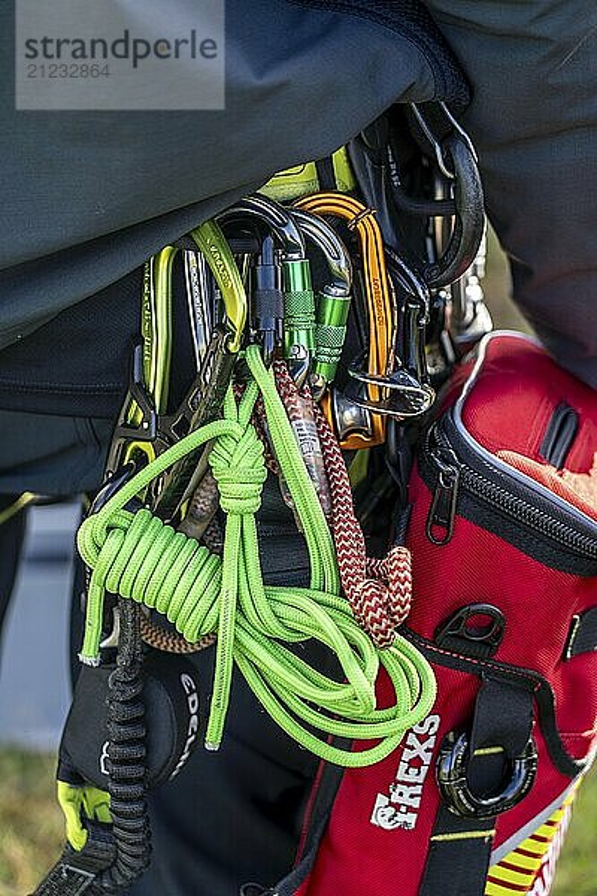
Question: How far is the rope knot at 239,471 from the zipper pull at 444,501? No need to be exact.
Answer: I get 14 cm.

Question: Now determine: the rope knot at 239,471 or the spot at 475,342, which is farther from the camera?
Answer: It's the spot at 475,342.

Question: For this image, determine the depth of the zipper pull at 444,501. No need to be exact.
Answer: Estimated at 117 cm.

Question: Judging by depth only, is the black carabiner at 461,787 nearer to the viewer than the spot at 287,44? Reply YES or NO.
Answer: NO

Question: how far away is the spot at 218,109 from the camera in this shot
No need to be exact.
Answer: 103 cm from the camera.

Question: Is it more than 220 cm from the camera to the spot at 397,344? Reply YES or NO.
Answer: NO

